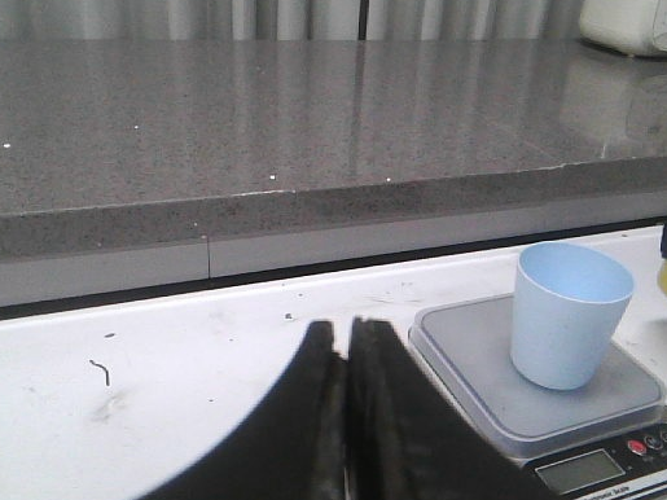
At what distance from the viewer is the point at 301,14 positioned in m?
1.151

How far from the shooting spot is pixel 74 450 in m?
0.427

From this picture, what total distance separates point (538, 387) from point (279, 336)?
8.37 inches

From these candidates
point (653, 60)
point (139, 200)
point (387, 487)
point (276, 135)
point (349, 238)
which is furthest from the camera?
point (653, 60)

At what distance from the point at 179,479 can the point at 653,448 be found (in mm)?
433

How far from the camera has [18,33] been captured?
1038 millimetres

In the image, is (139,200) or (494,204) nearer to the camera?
(139,200)

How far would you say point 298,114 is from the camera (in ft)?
2.500

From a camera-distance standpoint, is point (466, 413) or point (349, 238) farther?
point (349, 238)

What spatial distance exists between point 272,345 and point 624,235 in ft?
1.495

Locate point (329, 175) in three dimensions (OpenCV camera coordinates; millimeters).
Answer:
(-4, -71, 606)

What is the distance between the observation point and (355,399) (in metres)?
0.108

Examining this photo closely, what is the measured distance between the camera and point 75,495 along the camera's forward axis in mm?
397

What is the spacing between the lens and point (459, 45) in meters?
1.189

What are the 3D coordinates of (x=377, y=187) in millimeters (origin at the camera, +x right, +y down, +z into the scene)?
(42, -59, 597)

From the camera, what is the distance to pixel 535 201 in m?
0.672

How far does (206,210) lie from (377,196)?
160mm

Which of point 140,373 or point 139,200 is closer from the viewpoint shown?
point 140,373

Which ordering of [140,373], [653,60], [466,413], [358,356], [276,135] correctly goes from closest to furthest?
[358,356] < [466,413] < [140,373] < [276,135] < [653,60]

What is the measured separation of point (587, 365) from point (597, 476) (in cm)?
6.9

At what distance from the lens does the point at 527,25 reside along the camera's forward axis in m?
1.304

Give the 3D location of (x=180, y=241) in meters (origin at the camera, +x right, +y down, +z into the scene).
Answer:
(-0.135, -0.008, 0.566)

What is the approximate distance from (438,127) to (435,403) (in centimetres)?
68.9
